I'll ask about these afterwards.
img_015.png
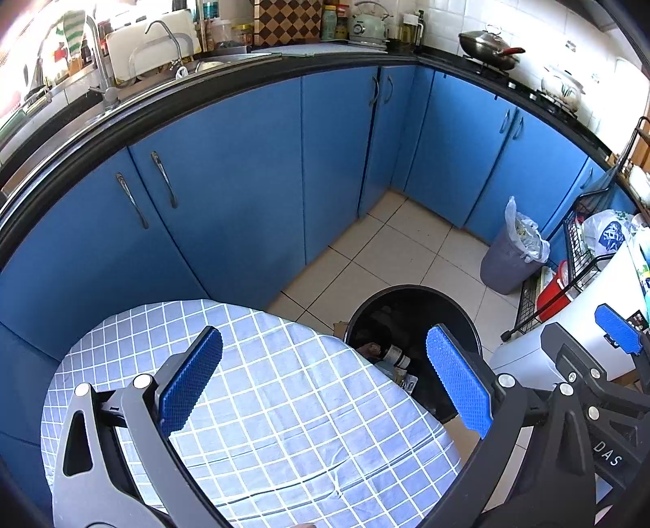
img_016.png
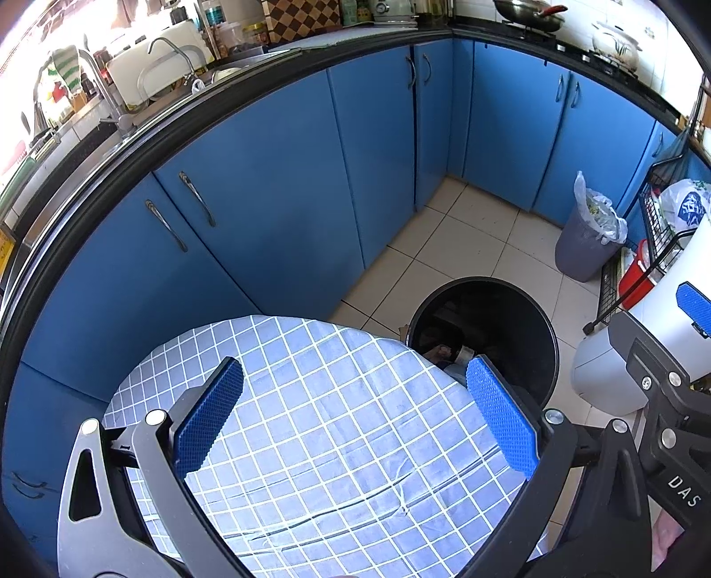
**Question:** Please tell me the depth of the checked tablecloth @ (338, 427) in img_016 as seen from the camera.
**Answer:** about 22.5 centimetres

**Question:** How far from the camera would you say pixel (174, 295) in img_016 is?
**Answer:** about 39.7 centimetres

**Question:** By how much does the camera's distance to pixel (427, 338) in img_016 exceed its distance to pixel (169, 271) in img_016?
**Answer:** about 11.8 centimetres

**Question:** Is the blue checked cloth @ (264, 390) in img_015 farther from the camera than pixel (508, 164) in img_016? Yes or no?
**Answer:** no

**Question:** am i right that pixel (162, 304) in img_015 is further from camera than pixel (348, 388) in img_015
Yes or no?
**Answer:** yes

